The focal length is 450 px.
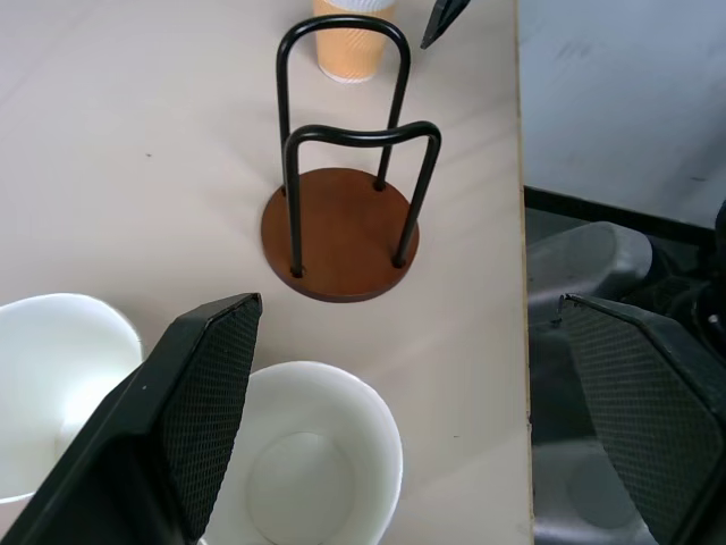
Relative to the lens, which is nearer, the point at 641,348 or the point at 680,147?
the point at 641,348

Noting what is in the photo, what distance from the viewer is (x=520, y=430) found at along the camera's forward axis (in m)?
0.250

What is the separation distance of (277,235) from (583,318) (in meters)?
0.222

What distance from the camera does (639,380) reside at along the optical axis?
0.076m

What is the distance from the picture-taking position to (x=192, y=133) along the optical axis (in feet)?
1.099

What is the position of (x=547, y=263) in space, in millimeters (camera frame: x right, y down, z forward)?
(201, -11, 487)

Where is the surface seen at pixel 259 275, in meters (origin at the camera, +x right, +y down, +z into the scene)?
(-0.066, 0.001, 0.283)

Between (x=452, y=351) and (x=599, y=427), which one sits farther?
(x=452, y=351)

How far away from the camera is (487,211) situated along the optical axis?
324mm

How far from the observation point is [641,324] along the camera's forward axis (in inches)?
3.01

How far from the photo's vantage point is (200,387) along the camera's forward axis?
7.0 cm

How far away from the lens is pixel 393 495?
15.8cm

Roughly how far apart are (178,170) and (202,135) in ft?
0.121

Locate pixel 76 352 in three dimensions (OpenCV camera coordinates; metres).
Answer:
(-0.124, 0.034, 0.192)

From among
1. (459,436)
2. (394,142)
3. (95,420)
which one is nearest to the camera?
(95,420)

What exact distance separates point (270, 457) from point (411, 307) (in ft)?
0.390

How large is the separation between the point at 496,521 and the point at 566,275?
0.998 ft

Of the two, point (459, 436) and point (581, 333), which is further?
point (459, 436)

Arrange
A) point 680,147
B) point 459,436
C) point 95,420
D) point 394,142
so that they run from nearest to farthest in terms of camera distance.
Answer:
point 95,420 → point 394,142 → point 459,436 → point 680,147

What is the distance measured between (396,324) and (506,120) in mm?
214

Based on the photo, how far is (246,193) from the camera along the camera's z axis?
0.312 meters

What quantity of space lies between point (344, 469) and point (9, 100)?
14.40 inches

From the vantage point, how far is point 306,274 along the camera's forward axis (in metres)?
0.277
